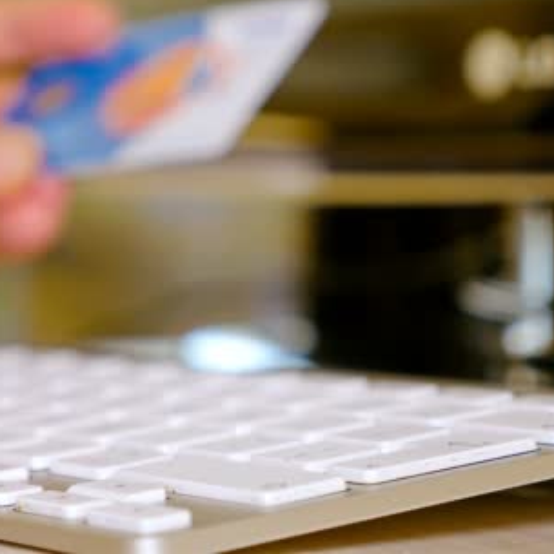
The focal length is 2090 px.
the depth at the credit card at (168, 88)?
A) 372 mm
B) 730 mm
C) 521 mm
C
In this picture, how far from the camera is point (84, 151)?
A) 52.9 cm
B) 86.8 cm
A
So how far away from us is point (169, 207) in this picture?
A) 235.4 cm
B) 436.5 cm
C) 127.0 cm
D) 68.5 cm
D
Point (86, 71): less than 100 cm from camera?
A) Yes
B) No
A
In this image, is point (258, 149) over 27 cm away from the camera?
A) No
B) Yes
B
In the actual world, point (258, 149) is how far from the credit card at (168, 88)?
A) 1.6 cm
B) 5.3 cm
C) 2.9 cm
C
